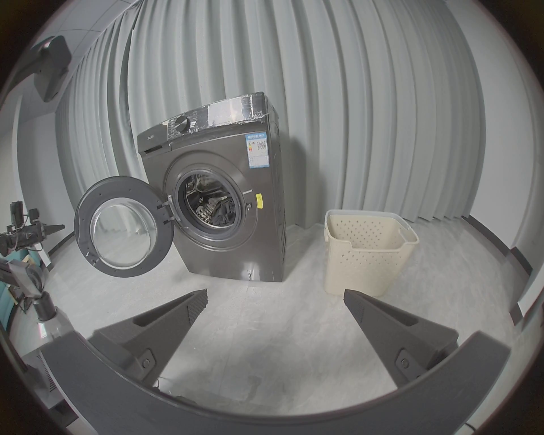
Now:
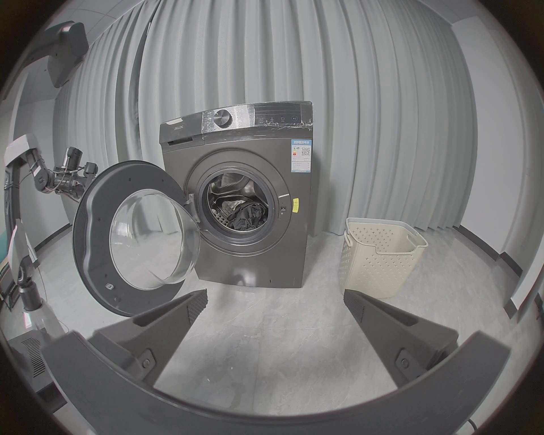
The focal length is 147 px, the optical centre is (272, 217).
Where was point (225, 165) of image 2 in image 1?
[191, 167]
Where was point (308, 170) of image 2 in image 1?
[266, 164]
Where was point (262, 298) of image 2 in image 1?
[243, 290]
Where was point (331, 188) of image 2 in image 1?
[321, 178]
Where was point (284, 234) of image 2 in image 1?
[254, 229]
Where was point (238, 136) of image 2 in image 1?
[199, 139]
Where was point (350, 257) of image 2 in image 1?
[327, 253]
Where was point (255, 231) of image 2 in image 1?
[230, 226]
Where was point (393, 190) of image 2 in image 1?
[390, 178]
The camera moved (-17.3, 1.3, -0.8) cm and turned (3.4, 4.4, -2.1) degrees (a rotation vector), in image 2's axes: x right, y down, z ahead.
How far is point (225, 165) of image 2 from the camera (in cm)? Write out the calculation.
In image 1: (191, 167)
Lens distortion: too large to triangulate
Depth: about 51.1 cm
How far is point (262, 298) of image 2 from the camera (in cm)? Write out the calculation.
In image 1: (243, 290)
Lens distortion: too large to triangulate
Depth: about 70.6 cm
